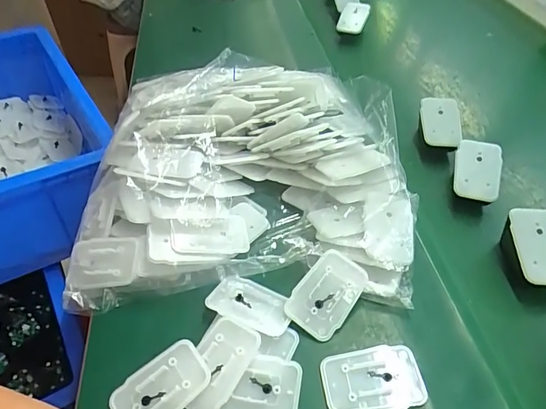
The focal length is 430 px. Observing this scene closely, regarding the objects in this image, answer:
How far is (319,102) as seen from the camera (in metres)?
0.494

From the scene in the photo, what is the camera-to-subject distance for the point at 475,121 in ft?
1.687

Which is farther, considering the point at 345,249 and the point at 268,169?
the point at 268,169

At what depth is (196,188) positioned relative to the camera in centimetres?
39.6

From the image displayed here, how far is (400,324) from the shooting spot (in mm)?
338

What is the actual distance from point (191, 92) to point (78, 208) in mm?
199

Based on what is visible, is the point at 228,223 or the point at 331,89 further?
the point at 331,89

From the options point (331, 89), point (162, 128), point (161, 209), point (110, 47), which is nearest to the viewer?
point (161, 209)

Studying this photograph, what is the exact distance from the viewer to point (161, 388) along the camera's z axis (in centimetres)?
30.1

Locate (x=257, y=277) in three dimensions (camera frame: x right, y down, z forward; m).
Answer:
(-0.013, 0.062, 0.365)

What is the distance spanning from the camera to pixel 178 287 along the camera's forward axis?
0.357 metres

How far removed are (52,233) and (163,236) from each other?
0.706ft

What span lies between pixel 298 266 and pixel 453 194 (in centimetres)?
18.3

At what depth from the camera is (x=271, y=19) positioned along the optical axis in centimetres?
62.9

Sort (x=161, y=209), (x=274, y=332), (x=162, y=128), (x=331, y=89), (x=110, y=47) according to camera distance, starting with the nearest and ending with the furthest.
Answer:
(x=274, y=332)
(x=161, y=209)
(x=162, y=128)
(x=331, y=89)
(x=110, y=47)

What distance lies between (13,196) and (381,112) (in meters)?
0.374

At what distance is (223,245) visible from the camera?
1.248ft

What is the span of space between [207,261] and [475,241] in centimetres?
25.4

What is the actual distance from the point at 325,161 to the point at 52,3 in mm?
1235

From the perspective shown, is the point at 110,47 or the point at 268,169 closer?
the point at 268,169

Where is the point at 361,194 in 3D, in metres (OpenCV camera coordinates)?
(0.080, -0.009, 0.387)

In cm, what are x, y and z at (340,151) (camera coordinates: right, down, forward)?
(6.7, -5.3, 42.4)

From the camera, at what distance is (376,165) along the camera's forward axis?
0.401 meters
